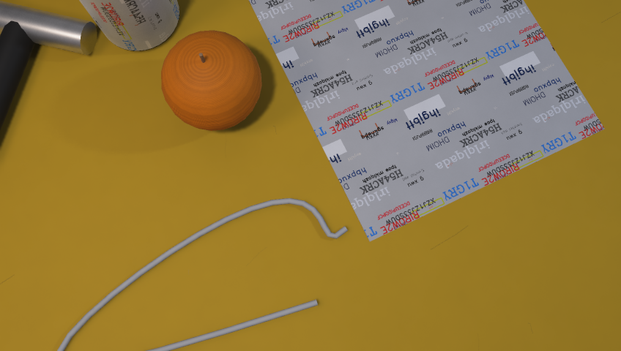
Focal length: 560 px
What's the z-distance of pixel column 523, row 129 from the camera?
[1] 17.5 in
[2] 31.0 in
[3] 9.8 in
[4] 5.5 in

1

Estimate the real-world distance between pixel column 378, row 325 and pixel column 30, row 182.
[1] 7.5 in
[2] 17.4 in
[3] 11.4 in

3

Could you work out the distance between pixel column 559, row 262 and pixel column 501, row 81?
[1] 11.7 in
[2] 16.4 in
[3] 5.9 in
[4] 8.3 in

3

